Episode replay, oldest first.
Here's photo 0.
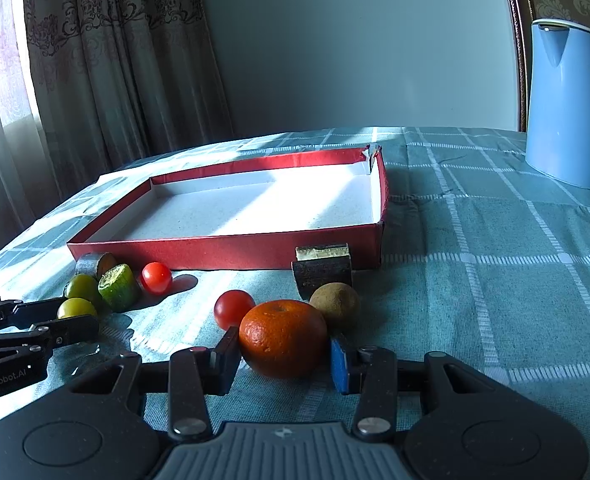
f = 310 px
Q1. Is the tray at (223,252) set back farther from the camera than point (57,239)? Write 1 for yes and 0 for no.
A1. 0

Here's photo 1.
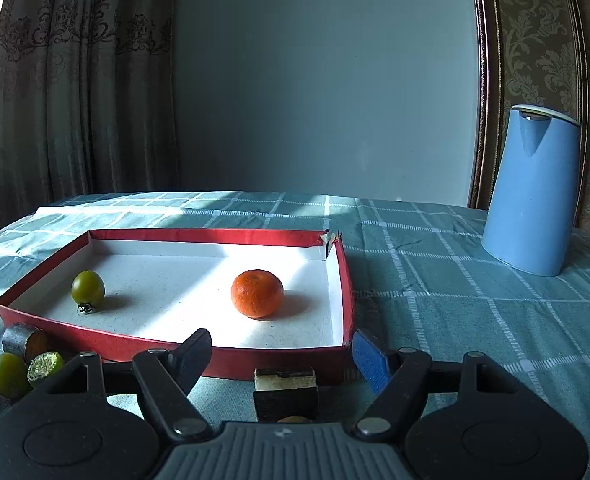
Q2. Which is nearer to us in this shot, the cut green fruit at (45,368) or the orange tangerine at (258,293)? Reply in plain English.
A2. The nearer one is the cut green fruit.

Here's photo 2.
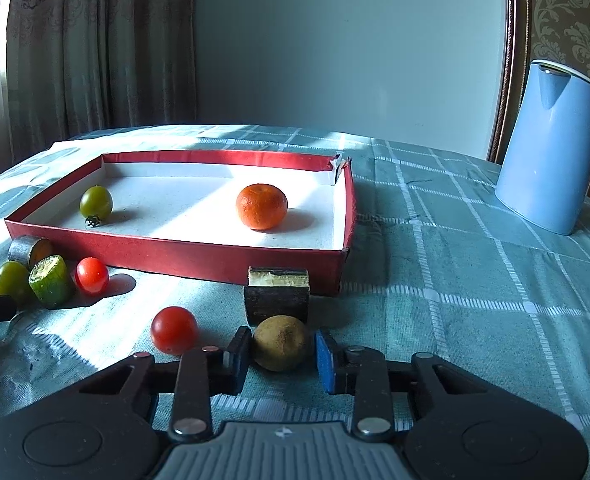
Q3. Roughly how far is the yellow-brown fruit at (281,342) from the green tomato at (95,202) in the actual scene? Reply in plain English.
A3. 23.5 cm or so.

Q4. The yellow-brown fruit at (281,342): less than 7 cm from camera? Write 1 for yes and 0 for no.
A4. 0

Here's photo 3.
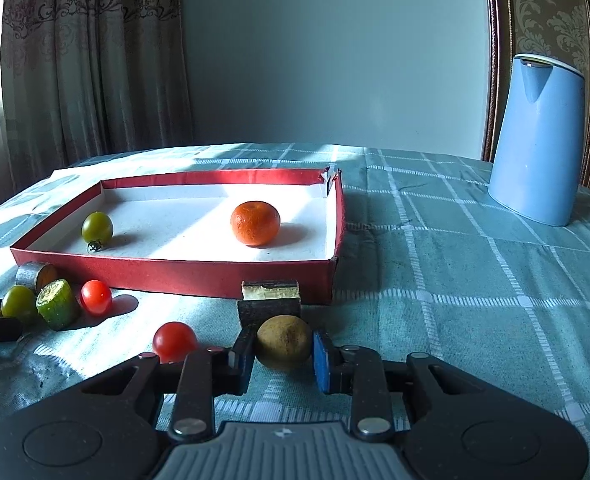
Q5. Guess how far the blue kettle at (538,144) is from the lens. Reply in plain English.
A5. The blue kettle at (538,144) sits about 31.1 cm away.

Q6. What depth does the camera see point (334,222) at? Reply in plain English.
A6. Somewhere near 28.1 cm.

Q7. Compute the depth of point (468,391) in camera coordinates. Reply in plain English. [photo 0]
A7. I'd say 6.8 cm.

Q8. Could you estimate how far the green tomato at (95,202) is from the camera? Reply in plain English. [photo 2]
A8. Around 25.3 cm.

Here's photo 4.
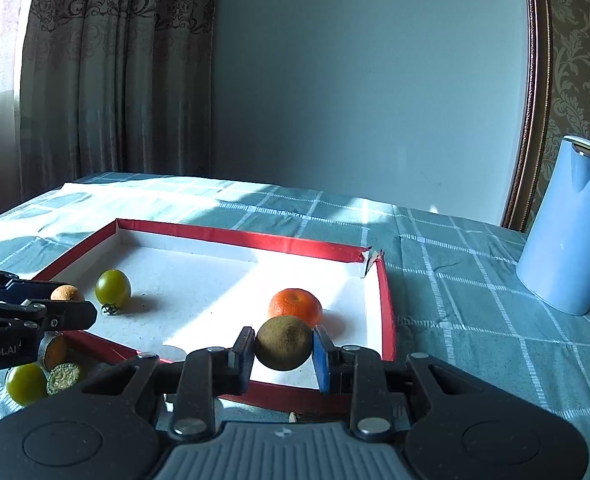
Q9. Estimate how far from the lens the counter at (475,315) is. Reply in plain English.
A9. The counter at (475,315) sits about 28.9 cm away.

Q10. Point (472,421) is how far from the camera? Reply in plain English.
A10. It's 5.1 cm away.

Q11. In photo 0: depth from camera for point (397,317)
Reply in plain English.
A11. It's roughly 17.4 cm from the lens.

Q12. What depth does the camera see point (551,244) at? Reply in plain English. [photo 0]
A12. 19.7 cm.

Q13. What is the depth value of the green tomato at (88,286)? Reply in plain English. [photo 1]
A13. About 24.1 cm.

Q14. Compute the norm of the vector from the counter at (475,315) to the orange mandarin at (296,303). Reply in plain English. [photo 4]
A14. Somewhere around 20.0 cm.

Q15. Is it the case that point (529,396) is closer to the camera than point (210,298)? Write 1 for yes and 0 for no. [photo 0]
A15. 1

